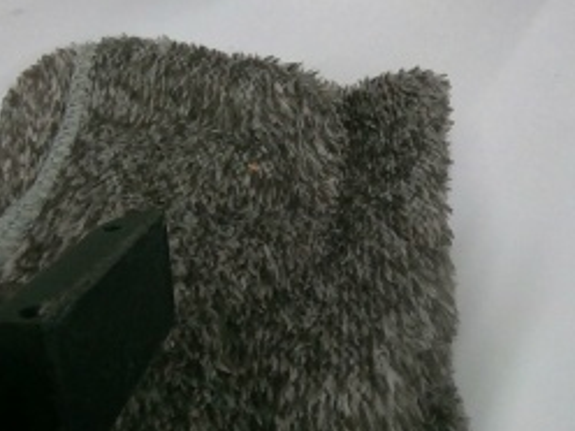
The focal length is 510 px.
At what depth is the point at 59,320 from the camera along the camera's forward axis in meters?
0.07

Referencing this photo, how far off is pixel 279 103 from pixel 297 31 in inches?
2.72

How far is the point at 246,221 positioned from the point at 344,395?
5.3 cm

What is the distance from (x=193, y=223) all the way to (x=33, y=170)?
0.05 m

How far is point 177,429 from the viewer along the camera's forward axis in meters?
0.11

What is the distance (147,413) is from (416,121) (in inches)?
3.98

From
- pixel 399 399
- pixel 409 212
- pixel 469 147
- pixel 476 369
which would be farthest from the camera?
pixel 469 147

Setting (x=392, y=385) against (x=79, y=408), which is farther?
(x=392, y=385)

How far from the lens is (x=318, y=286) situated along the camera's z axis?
125 millimetres

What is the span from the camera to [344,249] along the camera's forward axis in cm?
13.0

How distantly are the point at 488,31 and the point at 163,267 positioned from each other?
0.602 feet

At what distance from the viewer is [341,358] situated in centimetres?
11.0

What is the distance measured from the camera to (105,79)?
15.3 centimetres

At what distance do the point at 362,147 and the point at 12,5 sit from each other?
150 mm

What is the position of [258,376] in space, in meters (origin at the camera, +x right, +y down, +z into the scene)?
(-0.006, 0.035, 0.111)

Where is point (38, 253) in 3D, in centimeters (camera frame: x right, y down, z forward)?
(-5.9, 0.9, 12.8)

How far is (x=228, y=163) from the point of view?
145 millimetres

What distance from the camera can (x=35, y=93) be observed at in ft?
0.53

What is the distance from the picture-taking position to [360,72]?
19.7 cm

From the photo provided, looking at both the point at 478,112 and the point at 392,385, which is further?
the point at 478,112

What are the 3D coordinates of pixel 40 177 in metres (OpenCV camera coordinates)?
(-0.066, -0.011, 0.144)

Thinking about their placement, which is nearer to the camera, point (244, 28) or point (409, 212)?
point (409, 212)

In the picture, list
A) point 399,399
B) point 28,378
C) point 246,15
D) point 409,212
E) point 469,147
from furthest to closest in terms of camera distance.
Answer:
point 246,15 → point 469,147 → point 409,212 → point 399,399 → point 28,378
